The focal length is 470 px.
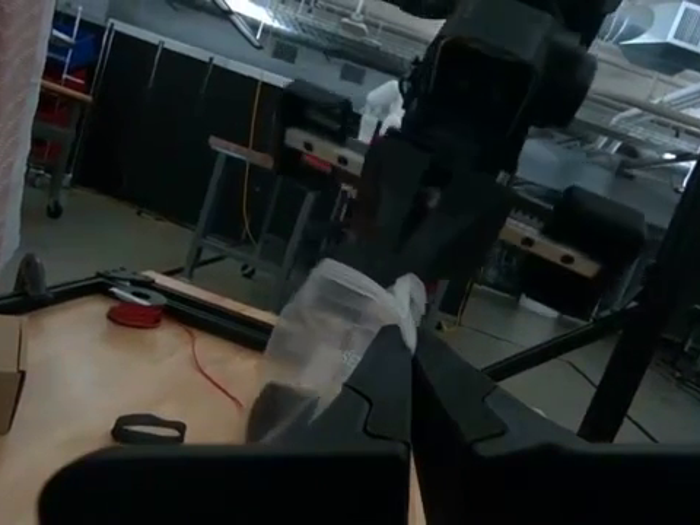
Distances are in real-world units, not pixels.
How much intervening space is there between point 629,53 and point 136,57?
14.409 ft

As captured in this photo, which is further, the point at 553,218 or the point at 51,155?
the point at 51,155

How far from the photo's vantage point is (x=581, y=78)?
196 millimetres

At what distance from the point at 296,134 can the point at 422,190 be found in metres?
0.079

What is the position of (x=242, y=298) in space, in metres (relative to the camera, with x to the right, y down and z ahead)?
(-0.721, 0.243, 3.214)

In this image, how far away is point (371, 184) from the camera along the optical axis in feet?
0.712

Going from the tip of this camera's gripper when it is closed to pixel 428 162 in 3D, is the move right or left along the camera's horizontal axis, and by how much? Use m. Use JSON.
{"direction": "right", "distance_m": 0.021}

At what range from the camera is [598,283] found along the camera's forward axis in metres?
0.220

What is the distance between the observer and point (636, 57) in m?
3.394

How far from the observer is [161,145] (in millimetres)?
4695

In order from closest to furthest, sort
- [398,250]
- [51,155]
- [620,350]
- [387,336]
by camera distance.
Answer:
1. [387,336]
2. [398,250]
3. [620,350]
4. [51,155]

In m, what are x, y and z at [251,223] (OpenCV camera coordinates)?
(-0.794, -0.311, 3.863)

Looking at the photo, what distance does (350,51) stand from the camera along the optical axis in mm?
4873

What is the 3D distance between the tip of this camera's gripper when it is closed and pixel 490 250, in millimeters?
129

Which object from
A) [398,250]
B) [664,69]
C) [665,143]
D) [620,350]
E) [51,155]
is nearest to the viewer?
[398,250]

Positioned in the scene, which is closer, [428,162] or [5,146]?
[428,162]

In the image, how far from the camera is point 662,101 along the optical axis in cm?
405.9

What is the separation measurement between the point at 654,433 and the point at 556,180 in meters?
2.666

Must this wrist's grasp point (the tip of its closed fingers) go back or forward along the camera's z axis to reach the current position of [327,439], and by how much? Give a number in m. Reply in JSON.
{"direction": "back", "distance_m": 0.050}

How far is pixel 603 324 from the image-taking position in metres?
0.602

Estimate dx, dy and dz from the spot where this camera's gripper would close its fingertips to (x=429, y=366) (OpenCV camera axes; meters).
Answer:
(0.000, -0.002, -0.027)

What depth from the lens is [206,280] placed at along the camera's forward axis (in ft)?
10.875

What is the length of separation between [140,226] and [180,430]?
4.322m

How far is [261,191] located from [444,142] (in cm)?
373.6

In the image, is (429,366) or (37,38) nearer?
(429,366)

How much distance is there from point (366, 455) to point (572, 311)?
0.229 meters

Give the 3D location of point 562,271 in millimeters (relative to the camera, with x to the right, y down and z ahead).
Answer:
(107, 5, 233)
